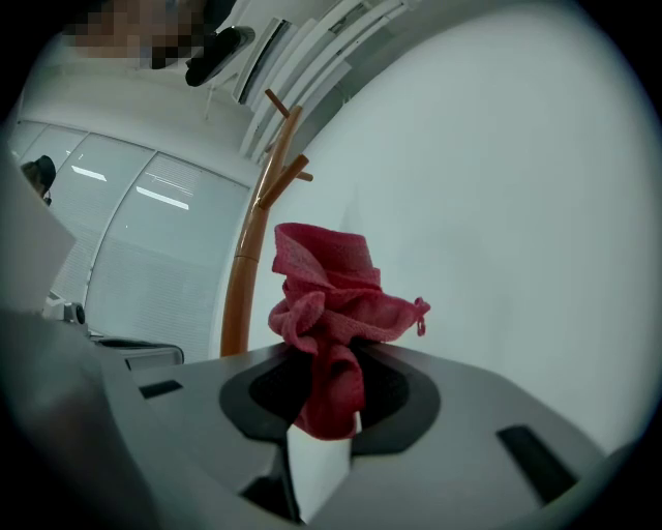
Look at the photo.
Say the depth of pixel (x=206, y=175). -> Roughly 104.2 cm.
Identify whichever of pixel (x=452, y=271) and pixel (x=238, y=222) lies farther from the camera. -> Pixel (x=238, y=222).
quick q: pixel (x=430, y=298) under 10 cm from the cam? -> No.
